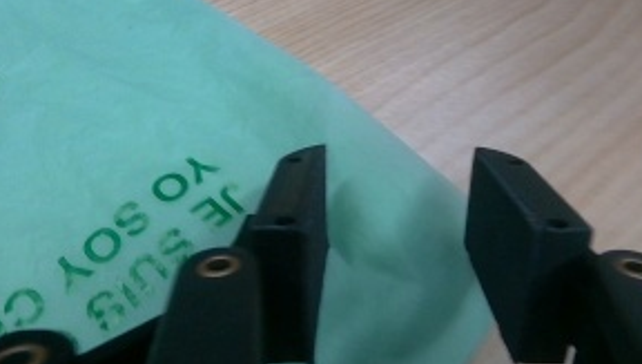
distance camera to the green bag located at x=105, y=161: 12.5 cm
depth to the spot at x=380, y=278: 9.4 cm
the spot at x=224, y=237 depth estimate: 10.0 cm
